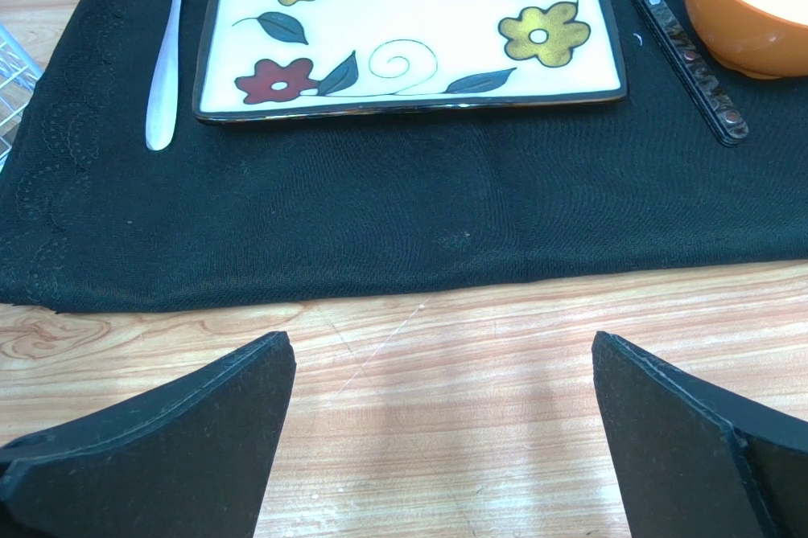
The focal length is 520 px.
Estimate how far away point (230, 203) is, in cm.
23.6
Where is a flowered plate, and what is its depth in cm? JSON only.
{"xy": [302, 57], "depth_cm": 27.2}
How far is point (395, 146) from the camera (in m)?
0.251
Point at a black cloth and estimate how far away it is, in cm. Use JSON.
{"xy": [384, 203], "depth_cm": 23.6}
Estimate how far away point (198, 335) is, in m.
0.223
